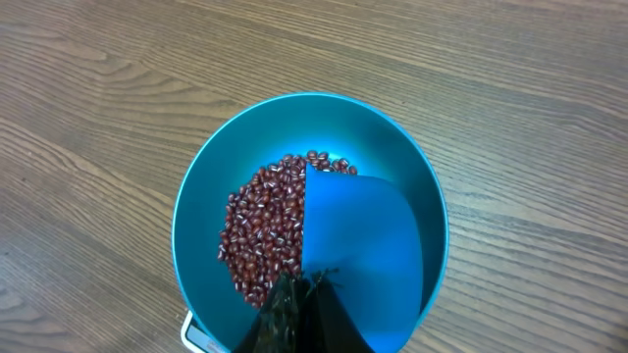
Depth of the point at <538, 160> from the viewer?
26.0 centimetres.
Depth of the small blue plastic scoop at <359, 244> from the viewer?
10.6 centimetres.
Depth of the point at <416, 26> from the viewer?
30.4 centimetres.
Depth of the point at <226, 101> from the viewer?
32.9 centimetres.
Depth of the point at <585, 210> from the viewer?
24.6 centimetres.
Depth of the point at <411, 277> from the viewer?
10.7 centimetres.
